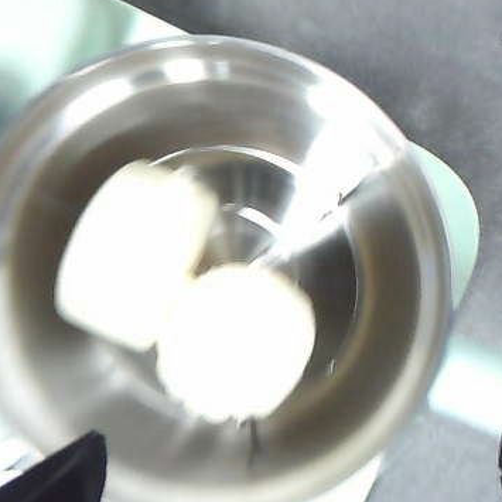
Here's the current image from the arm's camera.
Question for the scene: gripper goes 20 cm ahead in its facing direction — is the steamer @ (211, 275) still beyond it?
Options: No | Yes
No
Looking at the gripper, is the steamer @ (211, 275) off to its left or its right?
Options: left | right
left
